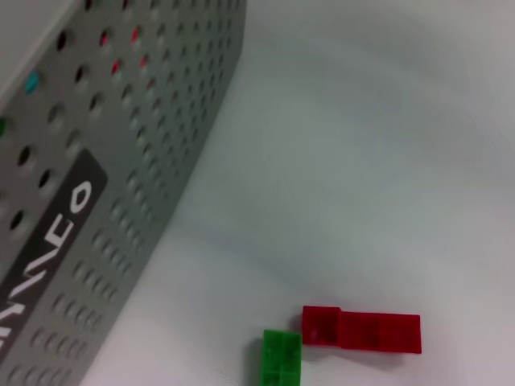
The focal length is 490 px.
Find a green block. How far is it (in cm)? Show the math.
Pixel: (282, 346)
Endpoints: (262, 357), (300, 359)
Size in pixels = √((300 - 262)² + (359 - 357)²) = 38 px
Physical size ≈ 1.5 cm
Depth = focal length · physical size / size in pixels = 490 · 1.5 / 38 = 19.3 cm
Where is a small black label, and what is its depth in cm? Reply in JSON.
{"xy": [38, 261], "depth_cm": 11.4}
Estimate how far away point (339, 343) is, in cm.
20.1
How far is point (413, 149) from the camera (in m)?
0.245
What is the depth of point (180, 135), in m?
0.182
